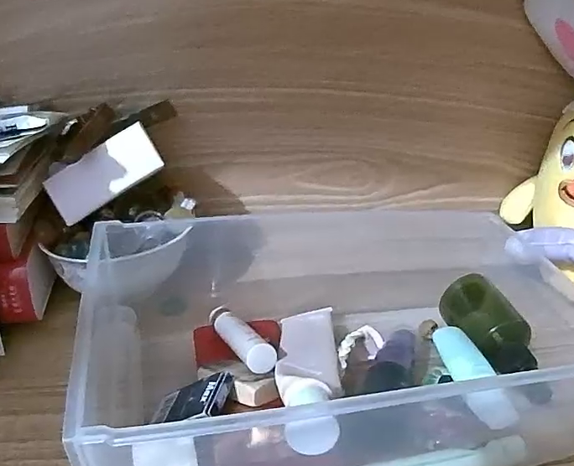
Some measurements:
### What's the camera's distance to the spot at column 122, row 80?
[a] 0.353 meters [b] 0.639 meters [c] 0.195 meters [d] 0.107 meters
a

### Does the spot at column 343, row 148 fall at a range of less than 0.3 meters from the camera?
[a] No [b] Yes
a

### How far does the spot at column 61, row 247 lie from the point of view of this shot?
[a] 0.310 meters [b] 0.486 meters [c] 0.198 meters [d] 0.760 meters
a

### What's the as-the-crow-flies distance from the spot at column 241, row 110 to the spot at column 215, row 273?
[a] 0.215 meters [b] 0.139 meters
b

### Determine whether the spot at column 215, row 273 is located at a distance greater than 0.2 meters from the camera.
[a] Yes [b] No
a

### Give the depth of the spot at column 241, row 110 relative to the camera.
[a] 0.726 meters [b] 0.380 meters [c] 2.643 meters [d] 1.385 meters
b

### So how far away from us is the spot at column 320, row 392 in this picture?
[a] 0.355 meters [b] 0.204 meters
b

